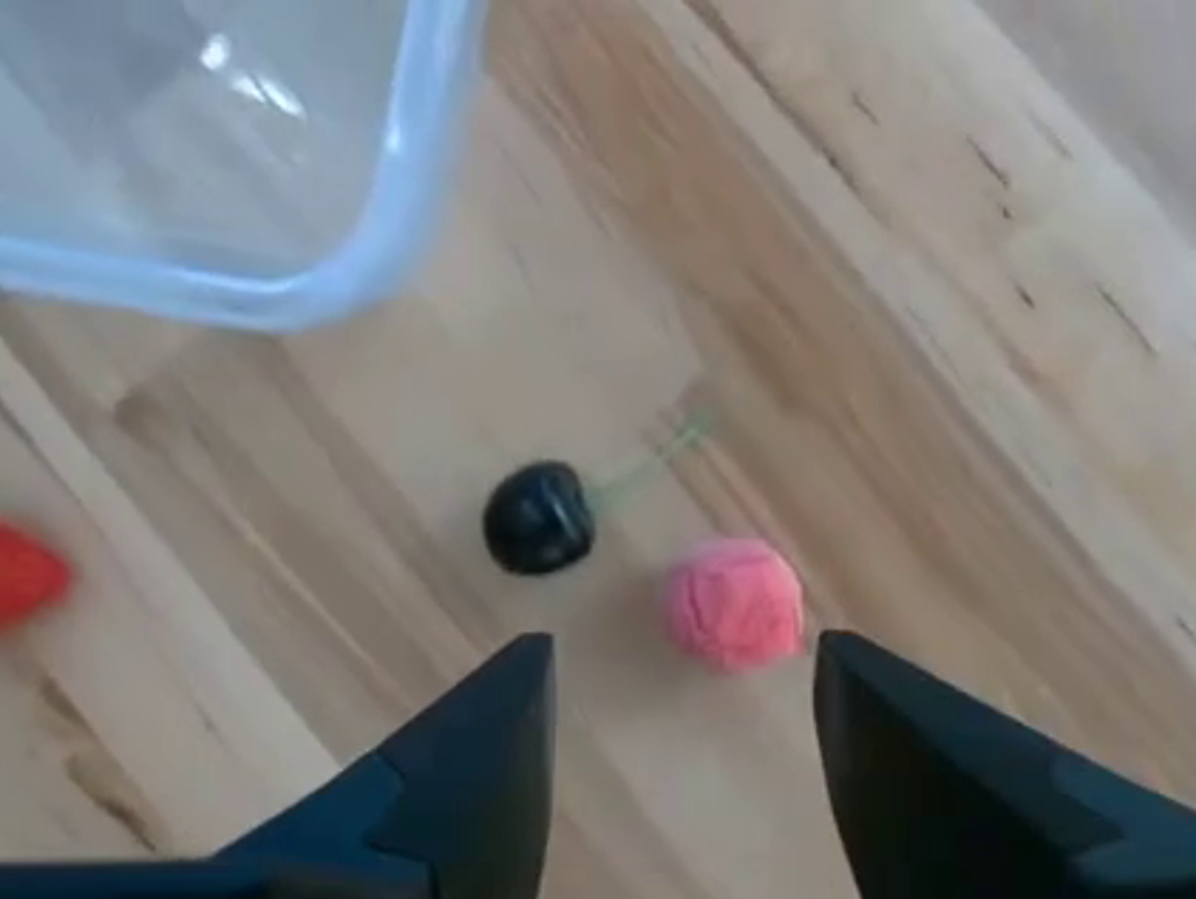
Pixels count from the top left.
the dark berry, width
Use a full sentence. The real width of the dark berry is roughly 25 mm.
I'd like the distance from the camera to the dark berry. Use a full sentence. The distance between the lens and the dark berry is 199 mm.
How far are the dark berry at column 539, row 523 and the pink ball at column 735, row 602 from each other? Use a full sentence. From the dark berry to the pink ball it is 45 mm.
